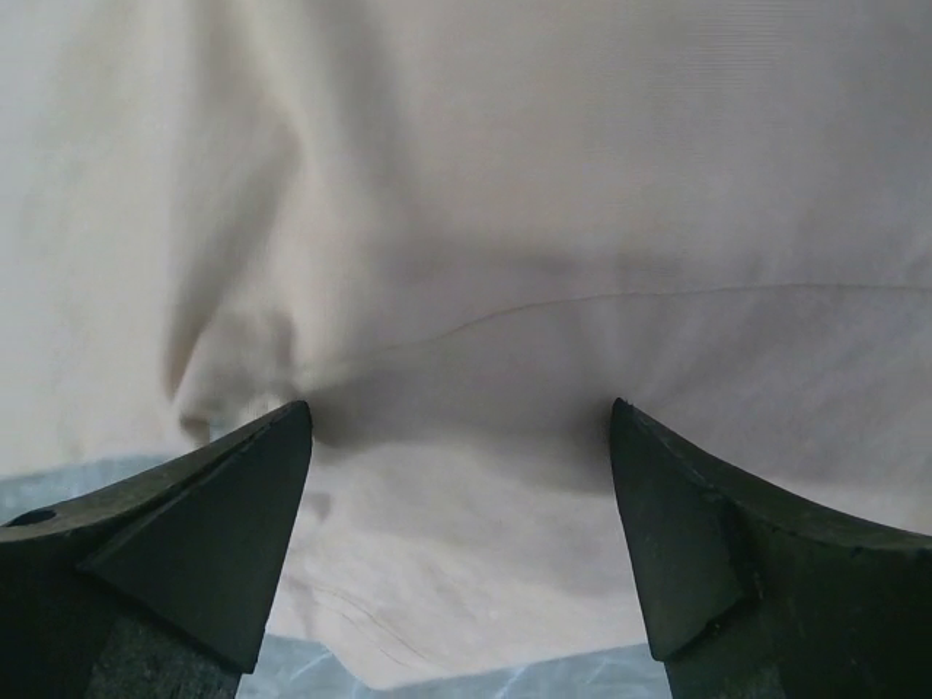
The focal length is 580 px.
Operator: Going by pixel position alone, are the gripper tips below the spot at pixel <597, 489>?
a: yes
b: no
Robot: b
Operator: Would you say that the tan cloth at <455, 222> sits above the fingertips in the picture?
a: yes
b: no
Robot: a
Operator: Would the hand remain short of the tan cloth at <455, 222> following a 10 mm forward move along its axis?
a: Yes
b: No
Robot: a
